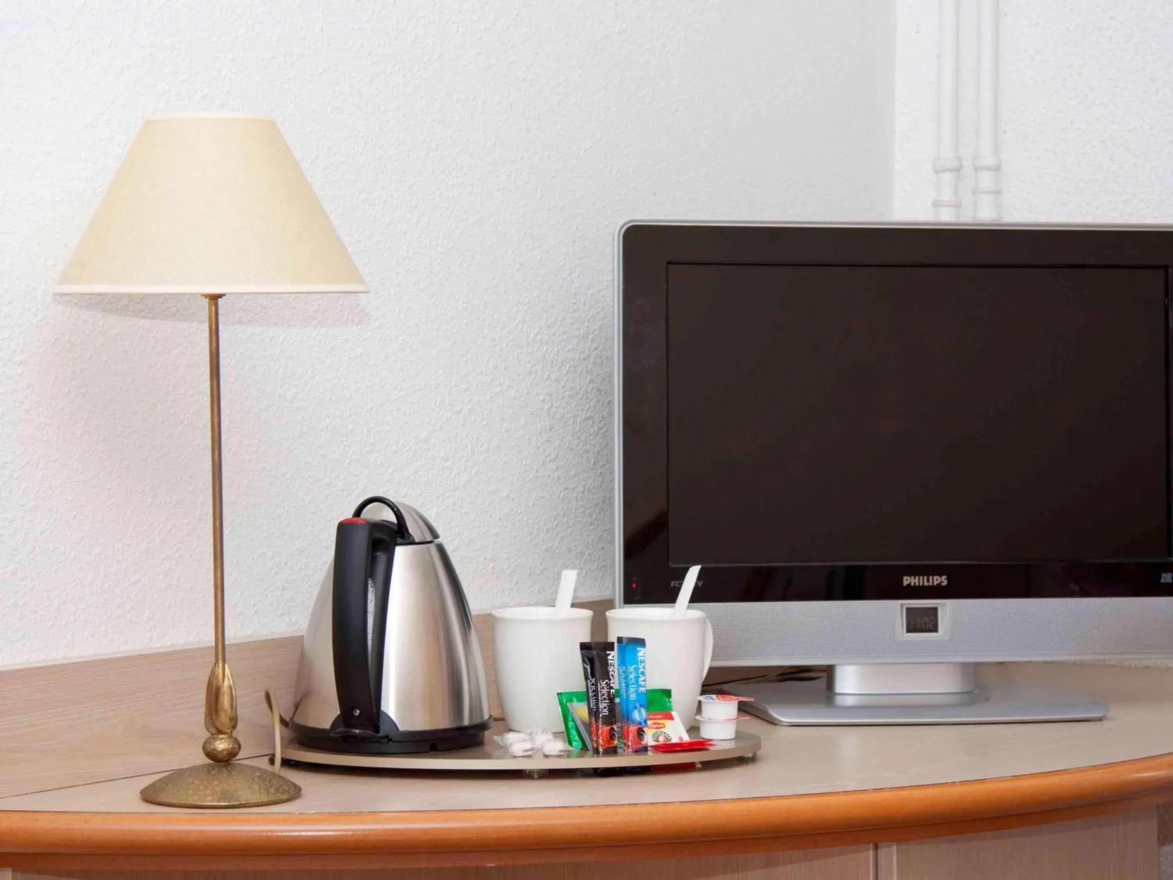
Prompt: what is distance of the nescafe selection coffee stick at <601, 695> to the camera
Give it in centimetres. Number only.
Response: 170.7

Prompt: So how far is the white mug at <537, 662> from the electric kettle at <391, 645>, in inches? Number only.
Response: 6.7

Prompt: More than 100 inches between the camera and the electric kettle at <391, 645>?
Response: No

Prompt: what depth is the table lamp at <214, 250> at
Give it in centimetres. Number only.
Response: 151.1

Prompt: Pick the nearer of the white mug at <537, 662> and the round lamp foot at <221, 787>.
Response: round lamp foot

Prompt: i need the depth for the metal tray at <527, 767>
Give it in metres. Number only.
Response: 1.643

